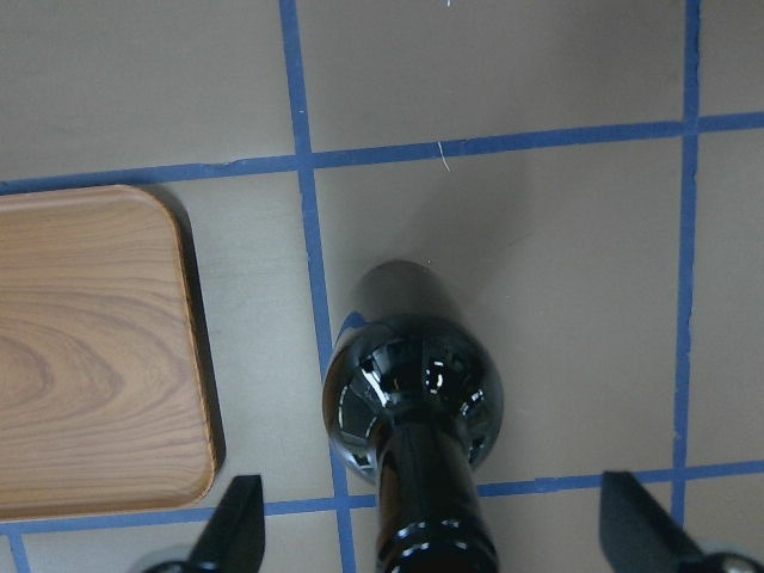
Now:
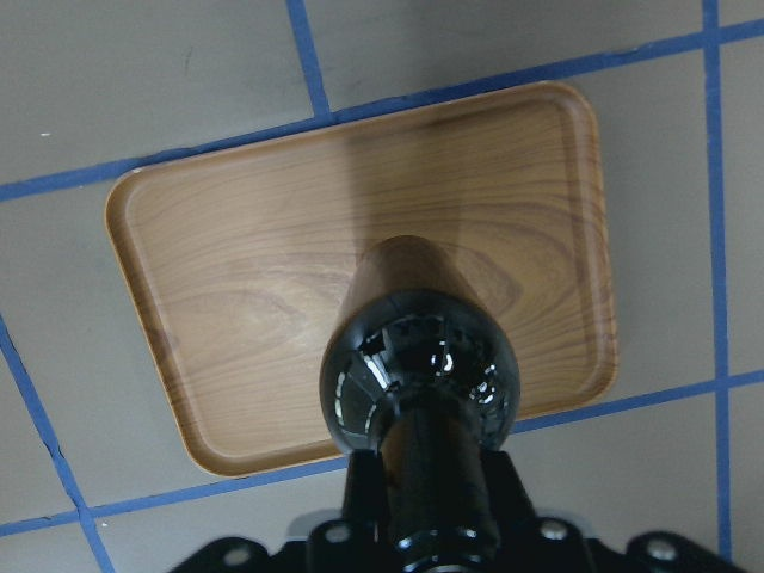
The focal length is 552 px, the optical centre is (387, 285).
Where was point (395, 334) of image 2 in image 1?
out of view
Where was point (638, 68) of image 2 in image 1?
[232, 182]
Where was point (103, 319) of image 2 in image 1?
out of view
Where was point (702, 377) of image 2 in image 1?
[318, 494]
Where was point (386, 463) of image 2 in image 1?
moved
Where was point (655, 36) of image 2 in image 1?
[248, 154]
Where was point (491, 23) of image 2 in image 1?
[84, 123]
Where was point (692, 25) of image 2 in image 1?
[285, 148]
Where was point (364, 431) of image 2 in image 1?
out of view
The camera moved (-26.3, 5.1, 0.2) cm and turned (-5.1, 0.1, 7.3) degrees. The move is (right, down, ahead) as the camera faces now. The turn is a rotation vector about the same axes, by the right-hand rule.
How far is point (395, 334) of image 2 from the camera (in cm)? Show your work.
Match in image 1: out of view, so can't triangulate
Depth ≈ 18.5 cm
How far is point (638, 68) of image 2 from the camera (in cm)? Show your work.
Match in image 1: (232, 182)
Lens distortion: small
With the camera's turn undone = (232, 182) rotated by (5.1, -0.1, -7.3) degrees = (213, 151)
Disparity in x = 213 - 638 = -425 px
Pixels from centre = 213 - 387 = -174 px
Depth = (focal length × move right - pixels from centre × move ahead) / disparity = (552 × (-26.3) - (-174) × 0.2) / (-425) = (-14517.6 - (-34.8)) / (-425) = -14482.8 / (-425) = 34.1 cm
